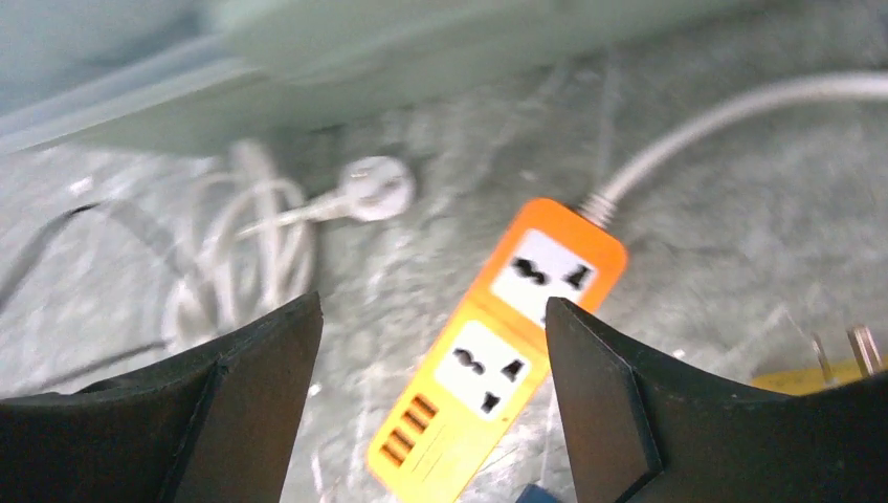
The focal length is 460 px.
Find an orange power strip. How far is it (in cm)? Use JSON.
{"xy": [556, 259], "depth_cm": 19.7}
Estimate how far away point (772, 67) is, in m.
0.19
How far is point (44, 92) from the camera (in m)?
0.19
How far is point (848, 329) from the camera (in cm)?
18.3
